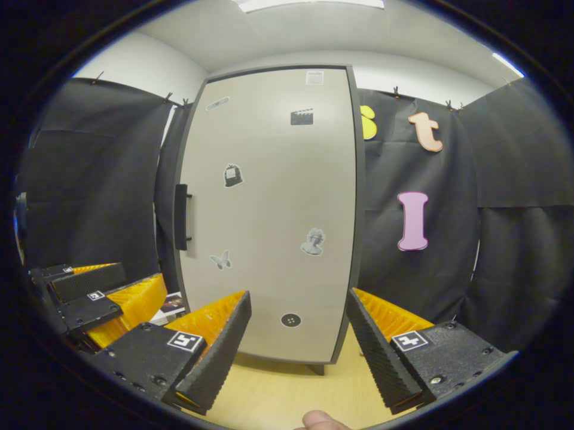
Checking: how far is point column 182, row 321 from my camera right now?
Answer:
approx. 8.6 centimetres
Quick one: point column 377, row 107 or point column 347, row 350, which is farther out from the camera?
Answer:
point column 377, row 107
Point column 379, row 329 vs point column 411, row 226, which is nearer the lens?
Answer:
point column 379, row 329
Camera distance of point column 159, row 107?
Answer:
approx. 78.1 centimetres
